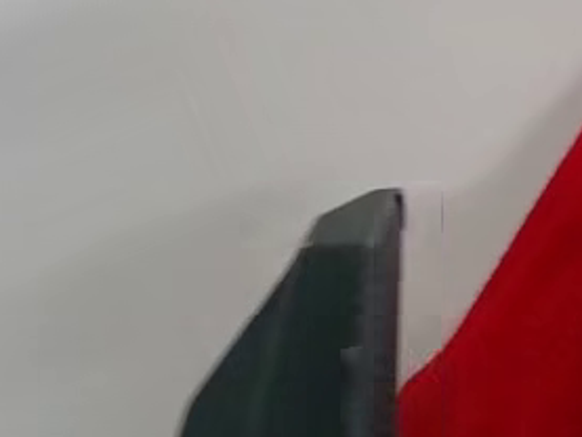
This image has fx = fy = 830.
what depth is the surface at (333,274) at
Approx. 74 mm.
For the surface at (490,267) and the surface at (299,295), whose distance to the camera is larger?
The surface at (490,267).
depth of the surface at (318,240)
Approx. 80 mm.
